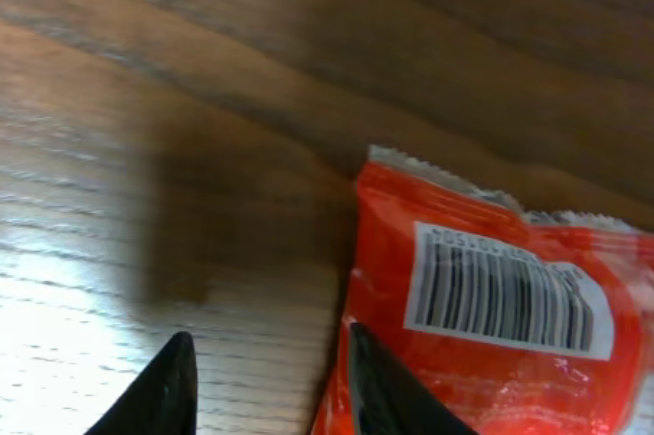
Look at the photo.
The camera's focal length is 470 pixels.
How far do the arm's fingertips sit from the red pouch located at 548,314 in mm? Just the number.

67

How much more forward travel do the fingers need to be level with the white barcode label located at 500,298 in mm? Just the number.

13

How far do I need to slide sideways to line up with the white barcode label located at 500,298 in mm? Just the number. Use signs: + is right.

53

